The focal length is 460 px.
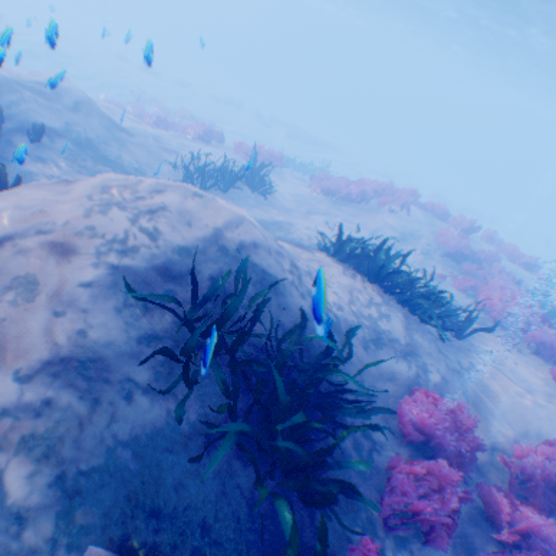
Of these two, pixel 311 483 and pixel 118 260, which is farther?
pixel 118 260

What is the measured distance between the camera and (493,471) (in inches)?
286

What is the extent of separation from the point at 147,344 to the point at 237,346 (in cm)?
96

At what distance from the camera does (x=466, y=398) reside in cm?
815

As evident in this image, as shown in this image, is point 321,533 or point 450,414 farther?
point 450,414

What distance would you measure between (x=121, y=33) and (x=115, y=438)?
76067 mm

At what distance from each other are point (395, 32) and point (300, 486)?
6769cm

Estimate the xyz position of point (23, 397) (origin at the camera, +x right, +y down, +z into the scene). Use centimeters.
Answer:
(-224, 105, 366)

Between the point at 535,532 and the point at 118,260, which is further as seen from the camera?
the point at 535,532

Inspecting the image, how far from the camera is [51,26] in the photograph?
611cm

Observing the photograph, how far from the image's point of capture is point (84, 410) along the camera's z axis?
3.83 metres

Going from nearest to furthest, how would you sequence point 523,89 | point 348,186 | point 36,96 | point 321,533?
point 321,533, point 36,96, point 348,186, point 523,89

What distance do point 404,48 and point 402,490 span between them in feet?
257

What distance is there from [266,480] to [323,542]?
0.95 meters

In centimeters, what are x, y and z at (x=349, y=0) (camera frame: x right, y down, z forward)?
(695, -2905, 5546)

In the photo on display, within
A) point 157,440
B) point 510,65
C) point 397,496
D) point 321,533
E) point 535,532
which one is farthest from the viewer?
point 510,65

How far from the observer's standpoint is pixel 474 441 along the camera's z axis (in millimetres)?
6714

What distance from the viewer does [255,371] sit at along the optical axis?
495 cm

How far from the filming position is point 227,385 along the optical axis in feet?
14.6

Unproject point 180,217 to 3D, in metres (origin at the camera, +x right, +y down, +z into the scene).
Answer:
(-1.31, -0.76, 6.04)

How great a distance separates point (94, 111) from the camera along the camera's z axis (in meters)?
13.4

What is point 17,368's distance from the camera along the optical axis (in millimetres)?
3819

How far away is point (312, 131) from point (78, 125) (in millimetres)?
48433
